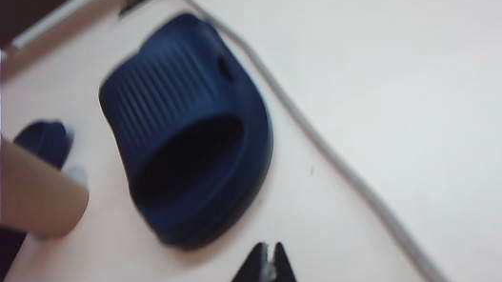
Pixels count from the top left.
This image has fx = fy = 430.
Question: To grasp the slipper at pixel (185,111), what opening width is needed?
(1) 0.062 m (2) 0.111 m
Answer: 2

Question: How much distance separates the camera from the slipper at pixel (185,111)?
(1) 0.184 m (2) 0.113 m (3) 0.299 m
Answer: 3

